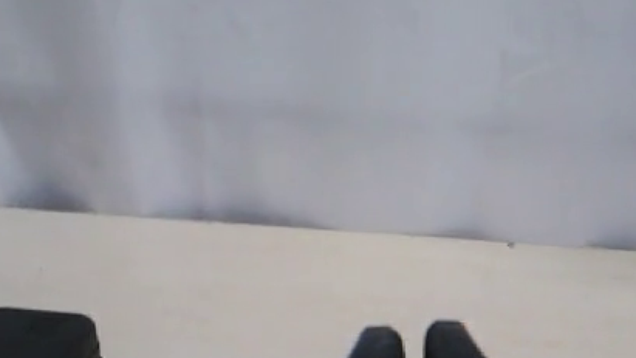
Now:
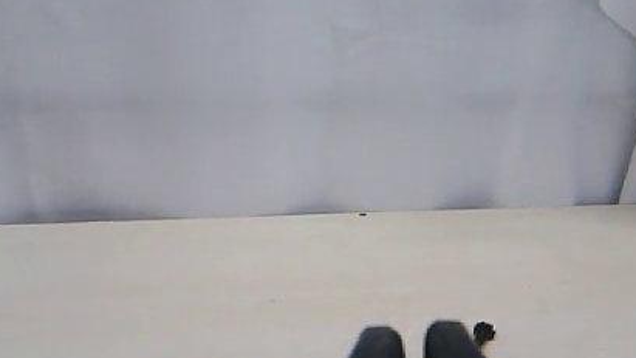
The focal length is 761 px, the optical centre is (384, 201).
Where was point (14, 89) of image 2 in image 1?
[198, 95]
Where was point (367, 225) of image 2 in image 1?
[514, 257]
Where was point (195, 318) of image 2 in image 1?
[342, 336]
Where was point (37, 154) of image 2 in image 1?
[211, 156]
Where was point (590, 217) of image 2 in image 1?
out of view
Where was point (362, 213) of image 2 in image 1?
[510, 243]
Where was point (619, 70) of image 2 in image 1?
out of view
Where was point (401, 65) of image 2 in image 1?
[568, 98]
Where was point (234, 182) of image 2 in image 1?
[387, 199]
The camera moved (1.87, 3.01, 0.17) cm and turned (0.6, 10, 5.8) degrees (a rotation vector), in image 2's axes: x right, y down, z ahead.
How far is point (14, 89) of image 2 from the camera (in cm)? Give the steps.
In image 1: (198, 95)
Lens distortion: small
Without the rotation = (198, 95) rotated by (-0.6, -10, -5.8) degrees = (40, 124)
Parallax in y = 124 - 89 = 35 px
Pixels from centre = 124 - 201 = -77 px
Depth = (focal length · move down - pixels from centre · move ahead) / parallax = (761 · 3.01 - (-77) · 0.17) / 35 = (2290.61 - (-13.09)) / 35 = 2303.7 / 35 = 65.8 cm
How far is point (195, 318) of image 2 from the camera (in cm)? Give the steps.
In image 1: (342, 336)
Lens distortion: small
Without the rotation = (342, 336) rotated by (-0.6, -10, -5.8) degrees = (221, 358)
Parallax in y = 358 - 318 = 40 px
Pixels from centre = 358 - 201 = 157 px
Depth = (focal length · move down - pixels from centre · move ahead) / parallax = (761 · 3.01 - 157 · 0.17) / 40 = (2290.61 - 26.69) / 40 = 2263.92 / 40 = 56.6 cm
